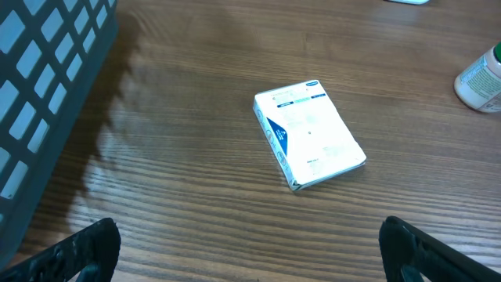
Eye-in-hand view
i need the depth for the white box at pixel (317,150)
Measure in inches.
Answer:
about 9.8 in
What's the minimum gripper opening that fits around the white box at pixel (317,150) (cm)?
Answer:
about 8.0 cm
